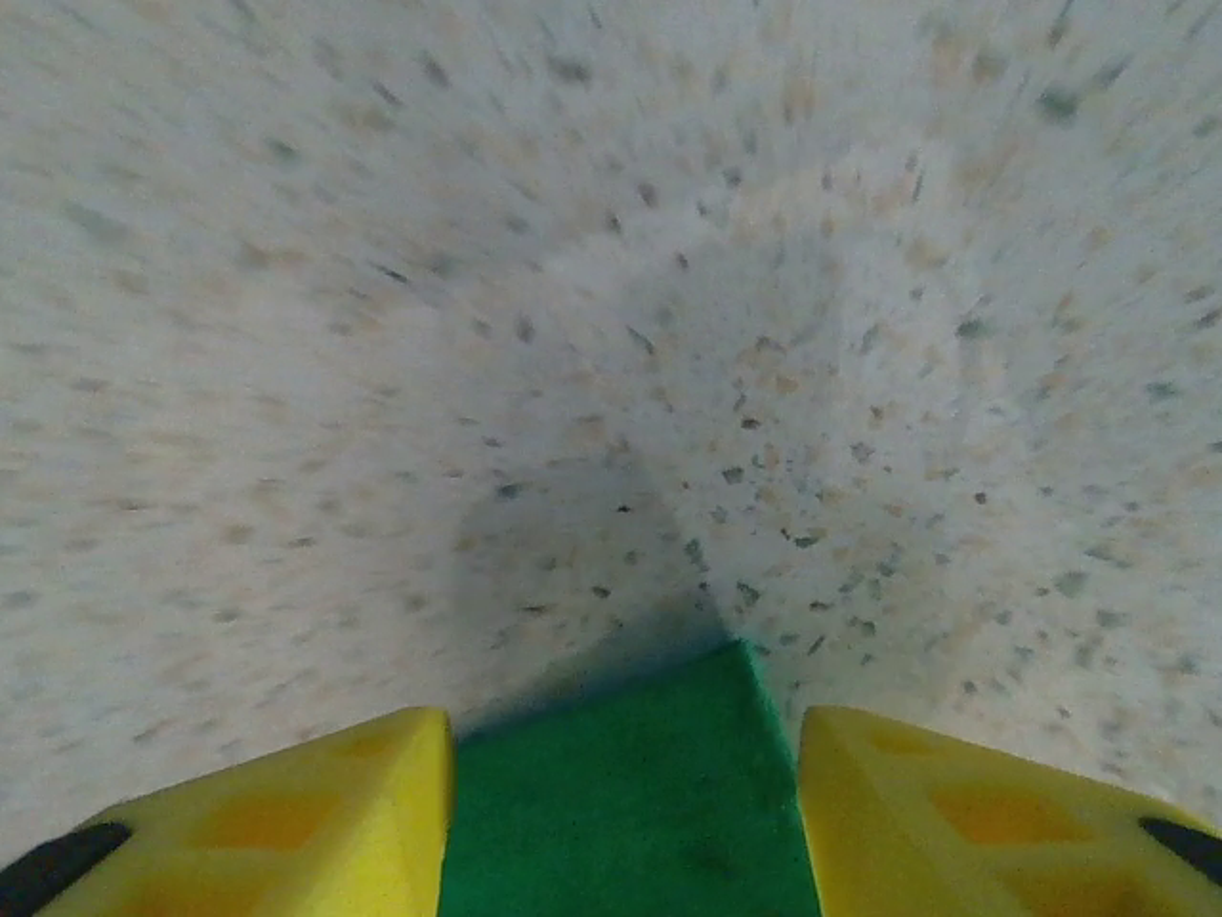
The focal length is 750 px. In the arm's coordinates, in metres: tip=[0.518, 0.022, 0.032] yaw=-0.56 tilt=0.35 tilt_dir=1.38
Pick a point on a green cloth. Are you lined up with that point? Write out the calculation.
Green cloth: pixel (642, 801)
Where the gripper would land: (635, 703)
Gap right in the picture ≈ 0.002 m
Gap up in the picture ≈ -0.012 m
Picture right, in the arm's axes = (cos(yaw), sin(yaw)) = (cos(-0.56), sin(-0.56)) = (0.847, -0.531)
Picture up, in the arm's axes = (-sin(yaw), cos(yaw)) = (0.531, 0.847)
Move = gap right * picture right + gap up * picture up = 0.002 * (0.847, -0.531) + (-0.012) * (0.531, 0.847) = (-0.005, -0.011) m
Target = tip + move = (0.518, 0.022) + (-0.005, -0.011) = (0.513, 0.011) m
Distance to move = sqrt((-0.005)^2 + (-0.011)^2) = 0.012 m
Lined up (within 0.02 m)? 0.012 < 0.02, so yes
